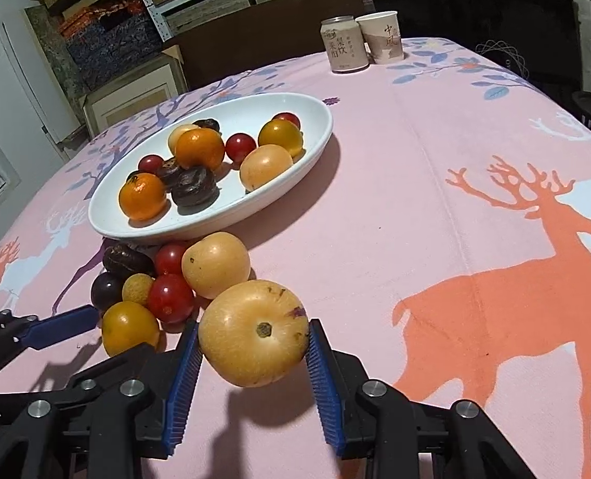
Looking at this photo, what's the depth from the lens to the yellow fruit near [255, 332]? Roughly 11 centimetres.
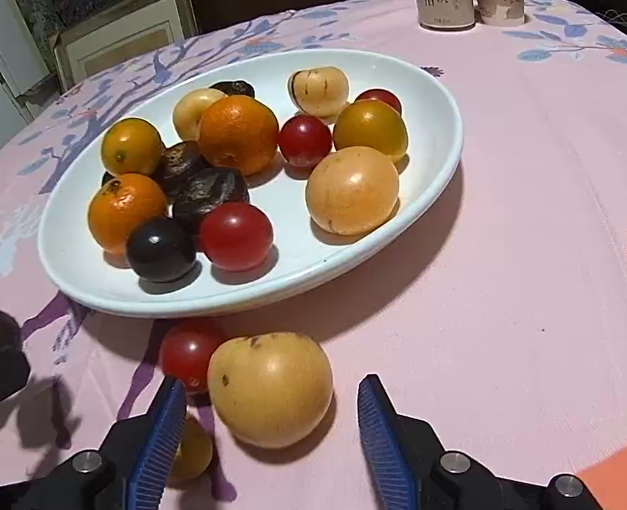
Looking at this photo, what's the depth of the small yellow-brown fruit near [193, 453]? Roughly 12 centimetres.
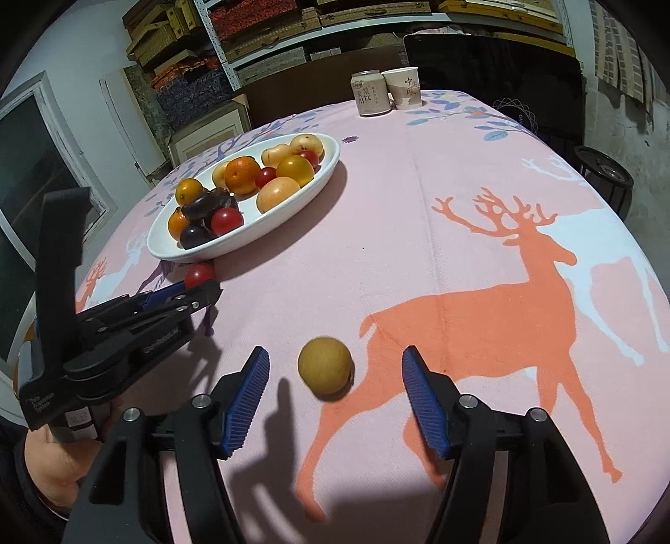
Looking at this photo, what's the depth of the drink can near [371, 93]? Roughly 37 centimetres.
